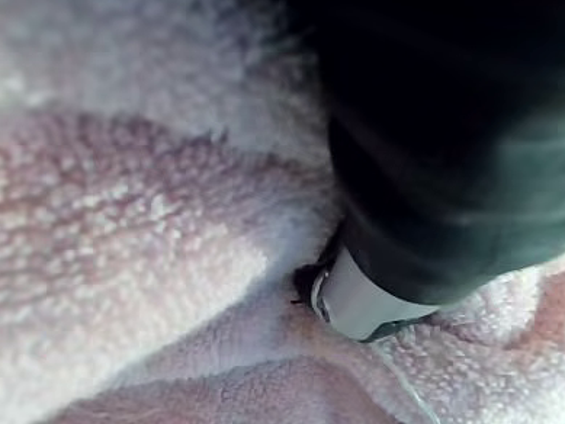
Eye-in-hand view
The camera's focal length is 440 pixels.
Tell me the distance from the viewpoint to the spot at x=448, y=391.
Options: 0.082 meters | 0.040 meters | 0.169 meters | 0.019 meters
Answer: 0.082 meters
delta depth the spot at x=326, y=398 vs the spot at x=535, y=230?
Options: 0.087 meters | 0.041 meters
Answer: 0.041 meters
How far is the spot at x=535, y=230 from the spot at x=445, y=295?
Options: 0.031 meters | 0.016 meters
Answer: 0.016 meters
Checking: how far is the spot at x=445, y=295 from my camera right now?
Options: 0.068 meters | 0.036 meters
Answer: 0.068 meters
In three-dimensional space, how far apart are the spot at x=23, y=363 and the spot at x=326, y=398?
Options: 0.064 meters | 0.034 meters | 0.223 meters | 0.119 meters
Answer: 0.064 meters
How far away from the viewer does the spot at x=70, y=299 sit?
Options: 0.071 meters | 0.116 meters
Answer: 0.071 meters
